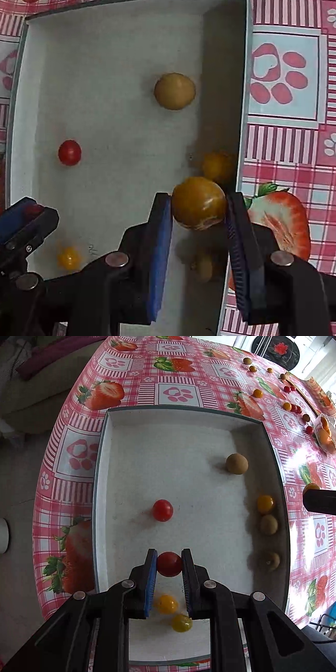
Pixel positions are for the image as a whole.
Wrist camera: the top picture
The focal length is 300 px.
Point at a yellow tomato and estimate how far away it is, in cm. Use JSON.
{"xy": [198, 203], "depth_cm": 11.0}
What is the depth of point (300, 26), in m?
0.202
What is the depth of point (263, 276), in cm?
7.0
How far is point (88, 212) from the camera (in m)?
0.241
